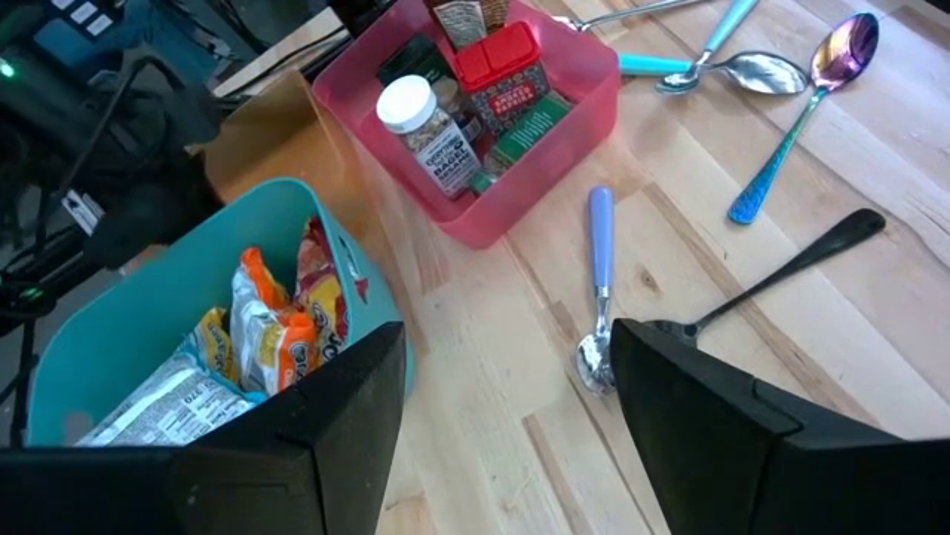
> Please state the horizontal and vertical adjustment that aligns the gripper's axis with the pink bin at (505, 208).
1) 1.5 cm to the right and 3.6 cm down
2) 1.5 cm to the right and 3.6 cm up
1
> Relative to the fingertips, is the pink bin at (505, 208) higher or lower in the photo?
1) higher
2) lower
1
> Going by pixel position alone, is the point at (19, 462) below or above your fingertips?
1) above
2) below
2
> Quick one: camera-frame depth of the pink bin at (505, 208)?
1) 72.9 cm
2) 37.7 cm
2
